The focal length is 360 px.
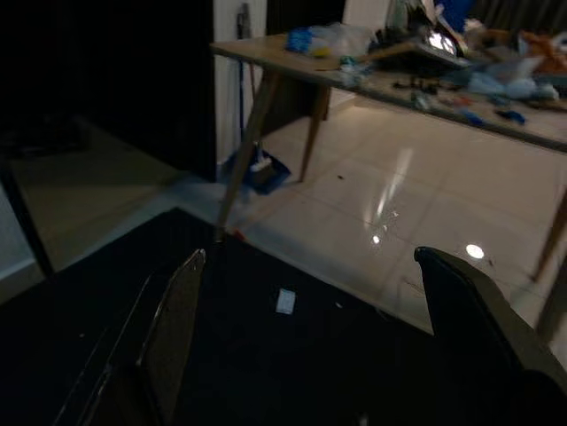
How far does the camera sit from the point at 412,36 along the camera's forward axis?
955 mm

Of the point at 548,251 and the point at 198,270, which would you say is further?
the point at 548,251

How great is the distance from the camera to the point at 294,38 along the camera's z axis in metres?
1.017

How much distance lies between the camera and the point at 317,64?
92.1cm

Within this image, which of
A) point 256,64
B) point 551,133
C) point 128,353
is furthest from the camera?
point 256,64

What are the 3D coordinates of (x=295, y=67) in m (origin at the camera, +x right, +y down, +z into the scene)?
(0.028, -0.337, 0.879)

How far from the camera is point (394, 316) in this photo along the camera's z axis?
116.3 centimetres

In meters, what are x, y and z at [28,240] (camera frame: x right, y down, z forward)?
(-0.746, 0.099, 1.050)

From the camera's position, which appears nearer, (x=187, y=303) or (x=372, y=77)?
(x=187, y=303)

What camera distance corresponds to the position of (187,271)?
0.092 m

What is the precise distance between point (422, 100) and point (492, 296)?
0.725 metres

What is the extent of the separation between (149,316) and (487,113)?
80.8 cm

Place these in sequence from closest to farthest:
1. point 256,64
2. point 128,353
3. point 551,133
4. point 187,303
point 128,353 < point 187,303 < point 551,133 < point 256,64

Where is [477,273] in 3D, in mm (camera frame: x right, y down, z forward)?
(47, 16, 87)

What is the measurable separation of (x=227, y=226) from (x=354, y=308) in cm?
60.4

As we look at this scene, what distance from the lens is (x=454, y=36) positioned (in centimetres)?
102.8

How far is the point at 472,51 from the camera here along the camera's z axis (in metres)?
0.984

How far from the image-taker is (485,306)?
0.076m

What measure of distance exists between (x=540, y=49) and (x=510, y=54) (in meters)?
0.156

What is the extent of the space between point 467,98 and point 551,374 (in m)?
0.866

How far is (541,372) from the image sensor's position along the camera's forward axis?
0.063 metres

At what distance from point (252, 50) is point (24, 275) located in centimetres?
95.0

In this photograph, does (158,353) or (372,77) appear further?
(372,77)
